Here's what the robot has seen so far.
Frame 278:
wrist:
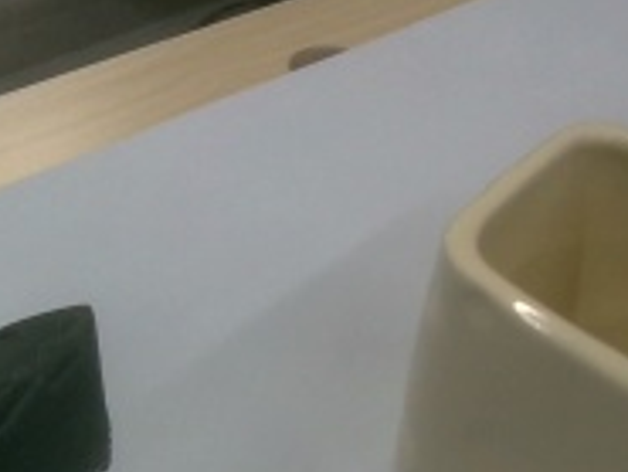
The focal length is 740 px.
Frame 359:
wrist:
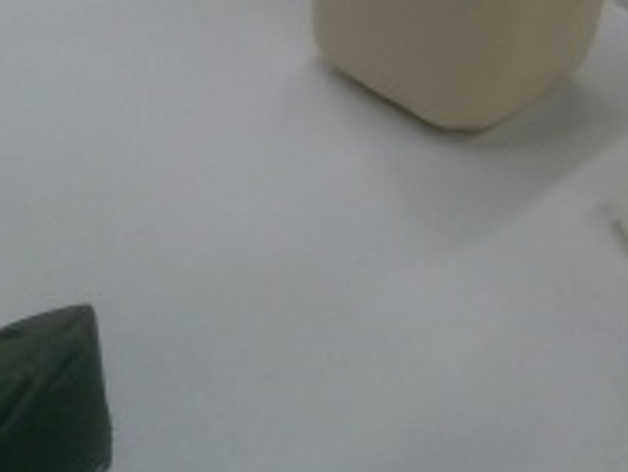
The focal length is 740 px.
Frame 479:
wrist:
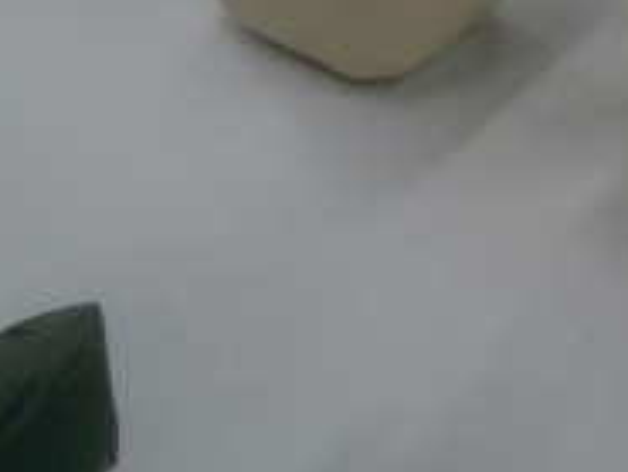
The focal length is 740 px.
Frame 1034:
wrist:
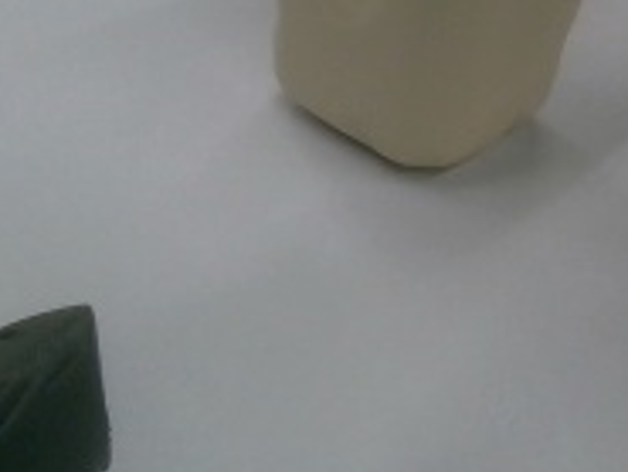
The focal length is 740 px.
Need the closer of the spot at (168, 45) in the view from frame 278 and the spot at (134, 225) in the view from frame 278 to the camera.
The spot at (134, 225) in the view from frame 278

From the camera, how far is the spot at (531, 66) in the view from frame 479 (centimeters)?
About 25 cm

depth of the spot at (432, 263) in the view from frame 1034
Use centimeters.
About 21 cm

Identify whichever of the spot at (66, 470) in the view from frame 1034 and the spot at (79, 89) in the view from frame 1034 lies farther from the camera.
The spot at (79, 89) in the view from frame 1034

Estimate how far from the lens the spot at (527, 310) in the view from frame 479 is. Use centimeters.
About 18 cm

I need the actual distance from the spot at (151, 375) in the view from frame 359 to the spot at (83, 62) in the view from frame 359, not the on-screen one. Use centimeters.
About 14 cm

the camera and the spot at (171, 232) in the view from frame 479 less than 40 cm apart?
Yes

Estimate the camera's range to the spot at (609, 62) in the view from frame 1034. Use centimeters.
About 31 cm

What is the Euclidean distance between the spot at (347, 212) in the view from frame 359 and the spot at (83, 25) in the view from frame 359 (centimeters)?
About 14 cm

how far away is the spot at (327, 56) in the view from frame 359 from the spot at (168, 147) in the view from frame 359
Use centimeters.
About 7 cm

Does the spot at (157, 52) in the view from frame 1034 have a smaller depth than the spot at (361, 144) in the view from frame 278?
Yes

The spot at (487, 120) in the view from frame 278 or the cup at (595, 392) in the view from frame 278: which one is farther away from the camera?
The spot at (487, 120) in the view from frame 278

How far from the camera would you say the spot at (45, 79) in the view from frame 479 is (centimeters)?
About 24 cm

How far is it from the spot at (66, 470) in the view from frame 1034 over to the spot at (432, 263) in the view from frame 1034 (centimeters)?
About 15 cm

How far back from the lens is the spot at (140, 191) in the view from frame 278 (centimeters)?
About 33 cm

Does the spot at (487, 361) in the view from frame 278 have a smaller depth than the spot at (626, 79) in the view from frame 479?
Yes

